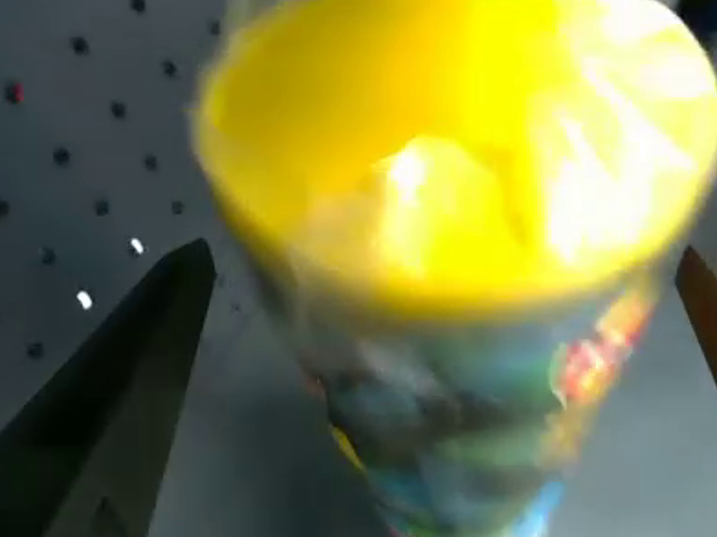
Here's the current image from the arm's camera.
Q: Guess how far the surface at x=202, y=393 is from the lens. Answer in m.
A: 0.302 m.
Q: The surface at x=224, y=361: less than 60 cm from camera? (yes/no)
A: Yes.
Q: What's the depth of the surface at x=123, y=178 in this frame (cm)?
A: 24.0 cm.
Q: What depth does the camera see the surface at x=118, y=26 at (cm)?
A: 21.8 cm.
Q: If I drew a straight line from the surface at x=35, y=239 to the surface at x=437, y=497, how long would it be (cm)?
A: 16.4 cm.
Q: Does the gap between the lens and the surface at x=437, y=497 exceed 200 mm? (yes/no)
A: No.
